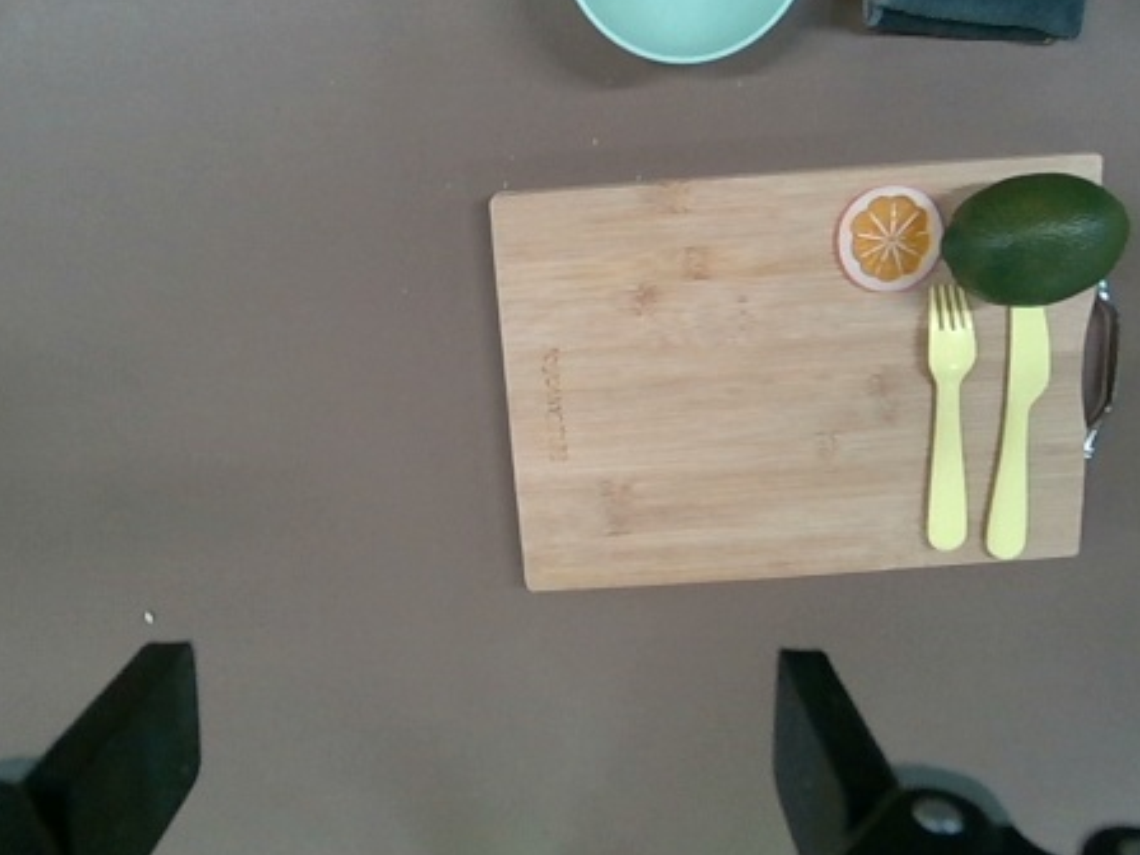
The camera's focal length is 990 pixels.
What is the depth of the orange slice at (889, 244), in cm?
54.3
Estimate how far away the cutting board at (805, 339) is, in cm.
58.9
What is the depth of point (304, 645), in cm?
61.6
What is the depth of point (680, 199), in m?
0.53
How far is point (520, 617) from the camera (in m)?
0.61
